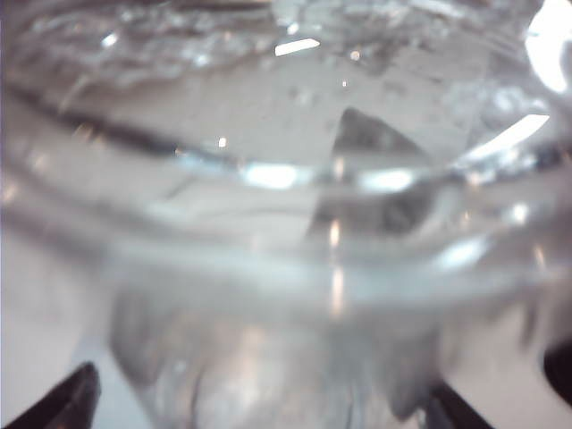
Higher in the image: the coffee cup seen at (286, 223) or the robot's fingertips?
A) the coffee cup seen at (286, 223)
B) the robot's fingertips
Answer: A) the coffee cup seen at (286, 223)
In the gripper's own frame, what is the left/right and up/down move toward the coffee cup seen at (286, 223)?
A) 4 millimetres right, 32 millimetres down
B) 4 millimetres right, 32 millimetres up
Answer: A) 4 millimetres right, 32 millimetres down
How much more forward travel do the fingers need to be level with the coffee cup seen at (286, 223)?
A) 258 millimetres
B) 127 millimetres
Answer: B) 127 millimetres
